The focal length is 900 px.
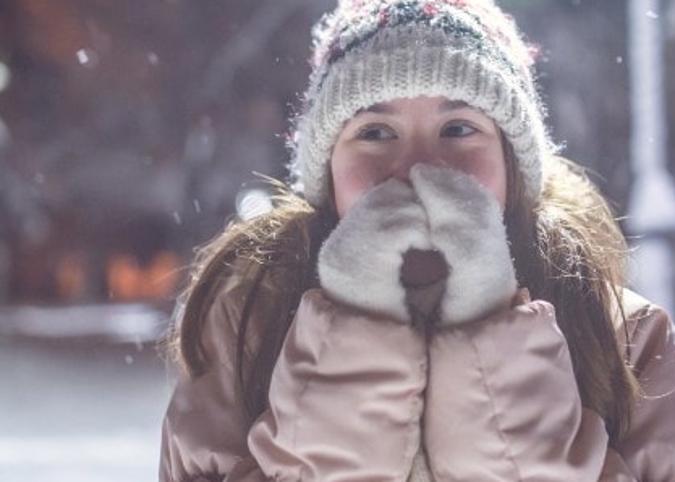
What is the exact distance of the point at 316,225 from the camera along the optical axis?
1933mm

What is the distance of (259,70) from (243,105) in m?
0.95

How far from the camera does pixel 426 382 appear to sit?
1462mm

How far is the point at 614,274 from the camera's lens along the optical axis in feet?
6.27

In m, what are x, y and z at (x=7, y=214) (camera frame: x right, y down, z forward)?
(-8.88, -0.73, 23.60)

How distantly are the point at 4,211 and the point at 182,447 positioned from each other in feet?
75.6

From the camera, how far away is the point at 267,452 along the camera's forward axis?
1.46 meters

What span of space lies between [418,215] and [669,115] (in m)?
17.8

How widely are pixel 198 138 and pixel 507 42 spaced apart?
43.4 ft

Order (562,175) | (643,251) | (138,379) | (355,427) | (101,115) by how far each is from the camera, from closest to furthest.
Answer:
1. (355,427)
2. (562,175)
3. (643,251)
4. (138,379)
5. (101,115)

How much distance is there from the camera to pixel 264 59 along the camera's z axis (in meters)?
12.6

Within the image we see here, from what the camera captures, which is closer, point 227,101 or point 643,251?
point 643,251

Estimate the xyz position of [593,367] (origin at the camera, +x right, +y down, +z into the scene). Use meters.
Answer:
(0.47, 0.24, 1.70)

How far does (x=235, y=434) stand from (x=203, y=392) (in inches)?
4.1

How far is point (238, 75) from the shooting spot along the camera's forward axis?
516 inches

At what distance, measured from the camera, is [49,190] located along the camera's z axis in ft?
69.2

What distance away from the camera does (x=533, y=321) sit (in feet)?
4.82

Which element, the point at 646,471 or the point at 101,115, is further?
the point at 101,115

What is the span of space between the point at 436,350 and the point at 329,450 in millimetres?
235

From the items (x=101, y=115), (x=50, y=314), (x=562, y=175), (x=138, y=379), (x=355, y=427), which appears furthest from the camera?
(x=50, y=314)

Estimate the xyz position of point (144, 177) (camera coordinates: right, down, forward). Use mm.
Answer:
(-4462, -1483, 20585)

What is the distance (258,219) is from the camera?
2008 mm

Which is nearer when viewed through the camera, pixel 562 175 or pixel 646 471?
pixel 646 471
